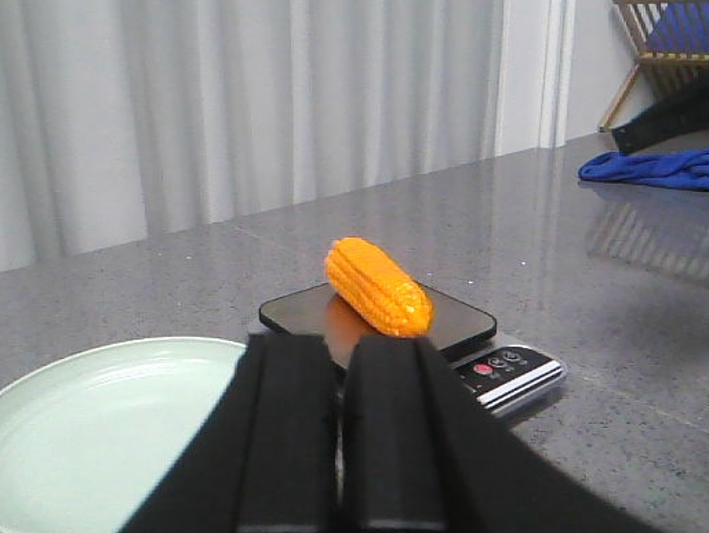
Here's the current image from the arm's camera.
Verify: point (404, 307) has smaller depth from the camera than point (142, 102).
a: No
b: Yes
-> b
Verify: the corn at (377, 285) has smaller depth from the camera than the wooden rack at (698, 31).
a: Yes
b: No
-> a
Verify: the plate at (105, 431) has smaller depth from the camera than the blue cloth at (684, 170).
a: Yes
b: No
-> a
Verify: point (275, 97) has smaller depth from the camera than the scale at (461, 323).
a: Yes
b: No
-> b
Verify: point (355, 57) has smaller depth from the camera than point (592, 20).
a: Yes
b: No
-> a
Verify: point (111, 182) has smaller depth from the camera than point (185, 483).
a: No
b: Yes
-> a
dist the blue cloth at (684, 170) to the plate at (105, 431)?
a: 49 cm
b: 28 cm
c: 85 cm
d: 150 cm
-> c
